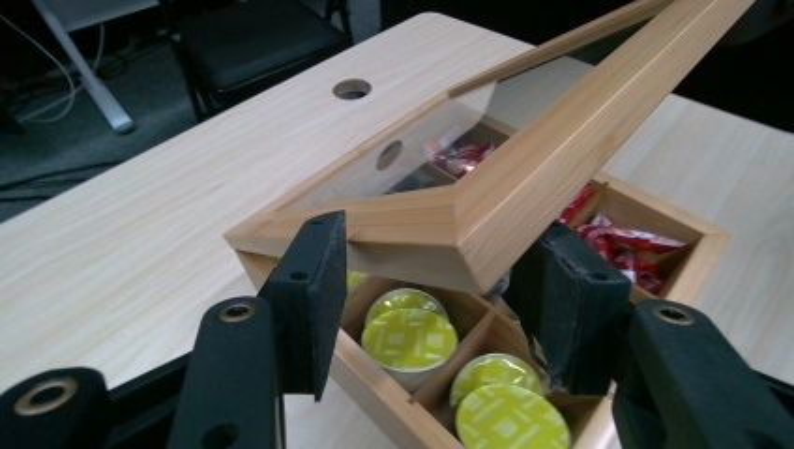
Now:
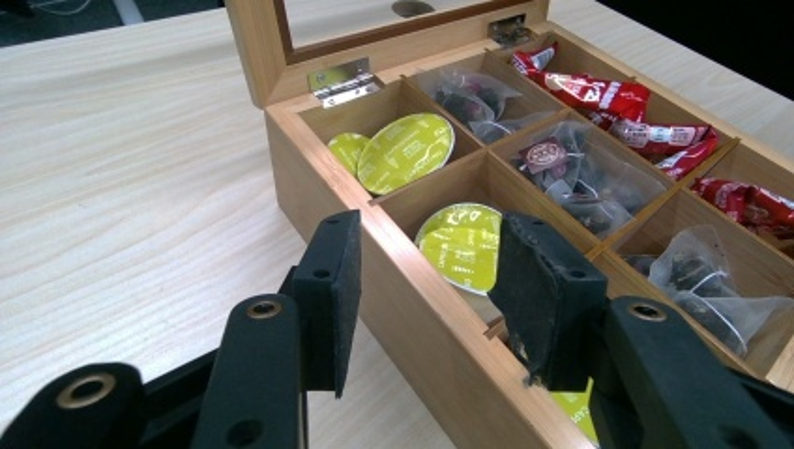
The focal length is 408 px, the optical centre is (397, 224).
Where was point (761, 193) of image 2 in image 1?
[617, 234]
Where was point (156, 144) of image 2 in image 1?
[159, 274]
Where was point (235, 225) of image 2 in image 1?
hidden
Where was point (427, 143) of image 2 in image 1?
hidden
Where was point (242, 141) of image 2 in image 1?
[227, 254]
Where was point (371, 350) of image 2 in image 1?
[352, 412]
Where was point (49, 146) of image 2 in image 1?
[78, 295]
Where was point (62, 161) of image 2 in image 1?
[90, 306]
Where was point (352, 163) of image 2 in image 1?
hidden
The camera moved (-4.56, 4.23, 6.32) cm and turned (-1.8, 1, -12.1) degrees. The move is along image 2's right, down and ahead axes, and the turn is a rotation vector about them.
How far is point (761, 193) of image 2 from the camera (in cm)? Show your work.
In image 1: (617, 234)
Lens distortion: small
Without the rotation = (617, 234) rotated by (1.8, -1, 12.1) degrees = (602, 266)
Disparity in x = 602 - 761 = -159 px
Pixels from centre = 602 - 397 = 205 px
Depth = (focal length * move right - pixels from centre * move ahead) / disparity = (408 * (-4.56) - 205 * 6.32) / (-159) = (-1860.48 - 1295.6) / (-159) = -3156.08 / (-159) = 19.8 cm
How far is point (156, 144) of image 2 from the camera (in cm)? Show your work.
In image 1: (159, 274)
Lens distortion: small
Without the rotation = (159, 274) rotated by (1.8, -1, 12.1) degrees = (146, 209)
Disparity in y = 209 - 144 = 65 px
Pixels from centre = 209 - 224 = -15 px
Depth = (focal length * move down - pixels from centre * move ahead) / disparity = (408 * 4.23 - (-15) * 6.32) / 65 = (1725.84 - (-94.8)) / 65 = 1820.64 / 65 = 28.0 cm
